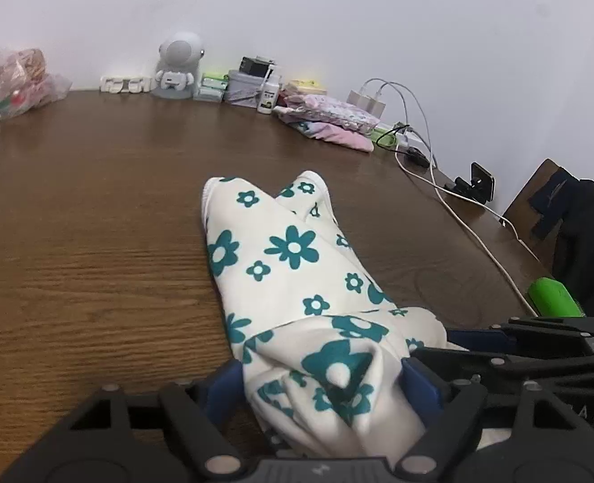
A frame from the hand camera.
Depth of the wooden table at (75,234) from the viewer? No need to be exact.
22 centimetres.
Now determine: pixel (351,273) or pixel (556,261), which is farther from the camera?
Pixel (556,261).
Between pixel (415,168) and pixel (266,372), how far is it? No need to be exact.
59 centimetres.
What depth does the camera see pixel (234,311) at? No need to be exact.
19 centimetres.
